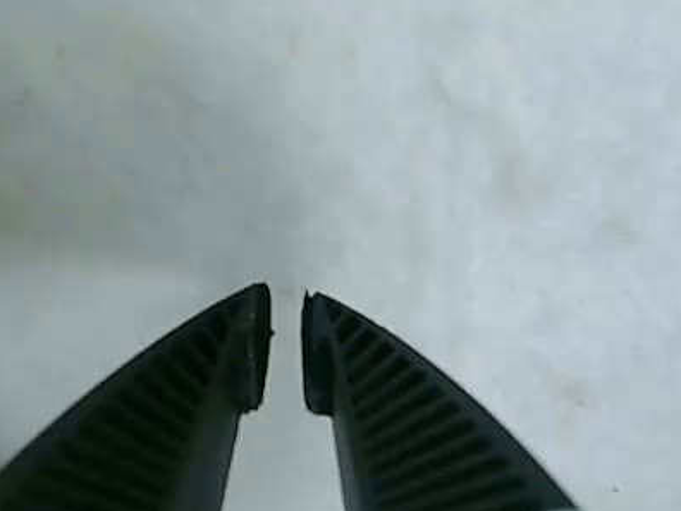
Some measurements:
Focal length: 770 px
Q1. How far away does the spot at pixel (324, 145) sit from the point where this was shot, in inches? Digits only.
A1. 5.1

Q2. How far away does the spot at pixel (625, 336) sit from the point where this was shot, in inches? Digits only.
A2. 5.8

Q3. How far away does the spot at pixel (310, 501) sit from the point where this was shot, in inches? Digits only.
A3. 6.6

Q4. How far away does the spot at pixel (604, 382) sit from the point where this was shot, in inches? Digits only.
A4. 6.0

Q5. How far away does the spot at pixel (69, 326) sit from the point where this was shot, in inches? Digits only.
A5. 5.8

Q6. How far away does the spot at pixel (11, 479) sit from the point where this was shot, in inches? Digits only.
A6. 3.4

